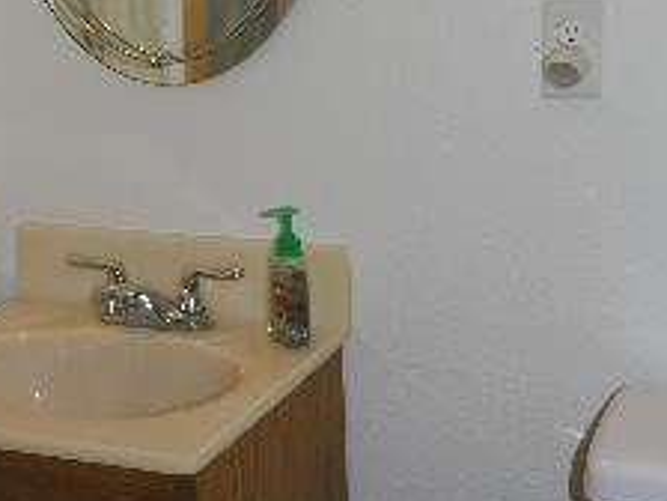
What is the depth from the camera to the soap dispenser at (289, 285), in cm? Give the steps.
Opposite edges: (282, 205), (291, 349)
Actual size across the line of sight ~ 18.0 cm
Apparent size = sqrt((291 - 282)**2 + (349 - 205)**2) = 144 px
Focal length ~ 1320 px
Depth = focal length * actual size / apparent size = 1320 * 18.0 / 144 = 165.0 cm
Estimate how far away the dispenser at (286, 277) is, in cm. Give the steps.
Opposite edges: (283, 205), (292, 349)
Actual size across the line of sight ~ 18.0 cm
Apparent size = sqrt((292 - 283)**2 + (349 - 205)**2) = 144 px
Depth = focal length * actual size / apparent size = 1320 * 18.0 / 144 = 165.0 cm
